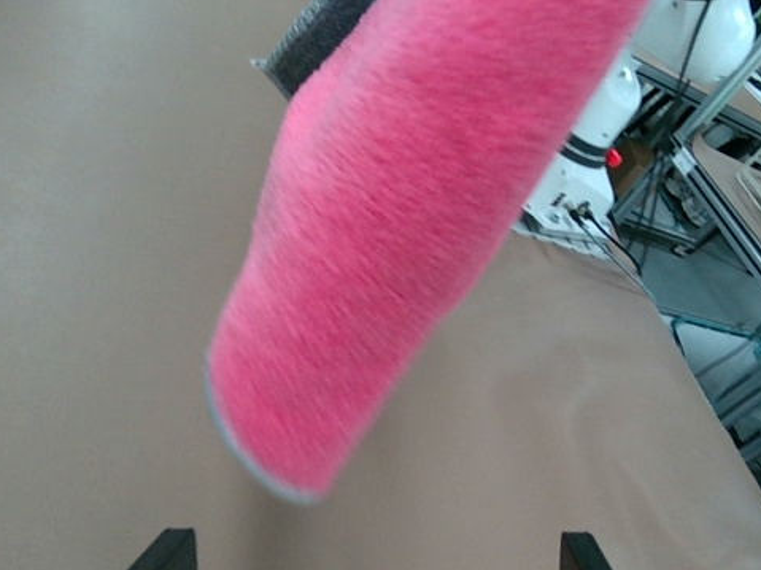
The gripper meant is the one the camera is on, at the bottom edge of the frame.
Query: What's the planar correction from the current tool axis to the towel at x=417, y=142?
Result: 0.4 in to the right and 4.7 in up
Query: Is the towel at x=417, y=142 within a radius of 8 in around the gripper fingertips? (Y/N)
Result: Y
